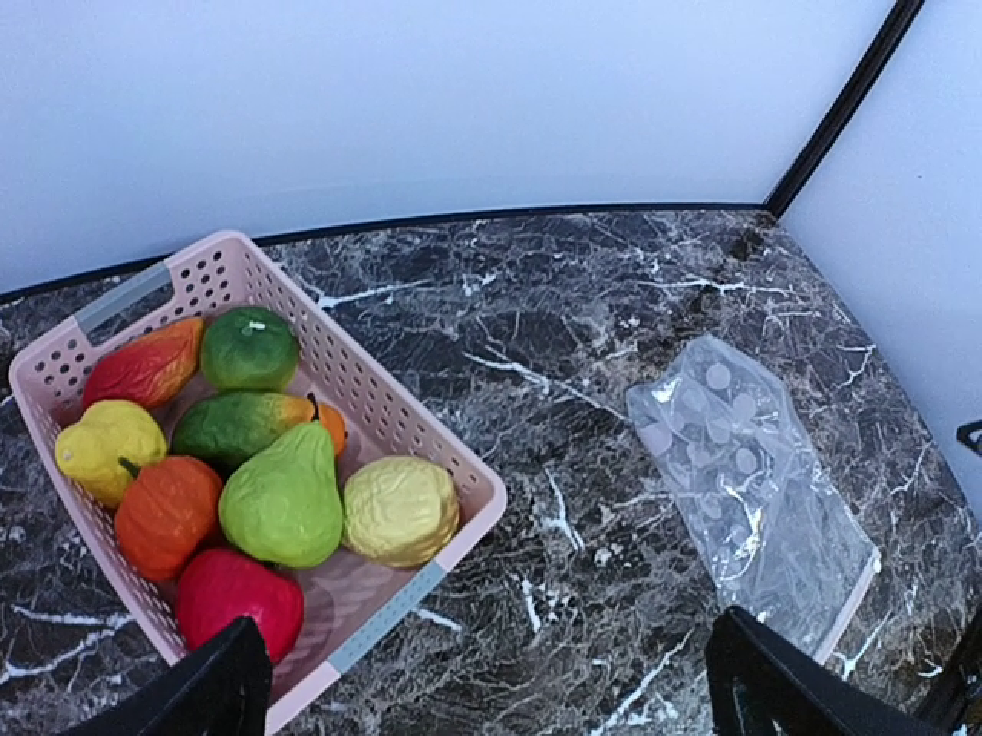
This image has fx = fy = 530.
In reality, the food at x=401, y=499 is 68 millimeters wide.
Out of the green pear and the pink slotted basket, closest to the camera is the green pear.
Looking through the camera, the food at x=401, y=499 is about 297 millimeters away.
